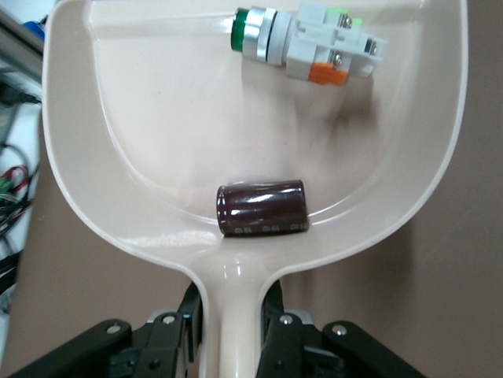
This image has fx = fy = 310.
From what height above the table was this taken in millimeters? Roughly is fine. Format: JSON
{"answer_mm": 334}
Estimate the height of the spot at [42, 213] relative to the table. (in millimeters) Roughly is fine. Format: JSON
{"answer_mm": 0}
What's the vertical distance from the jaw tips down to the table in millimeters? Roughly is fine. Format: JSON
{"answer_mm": 167}
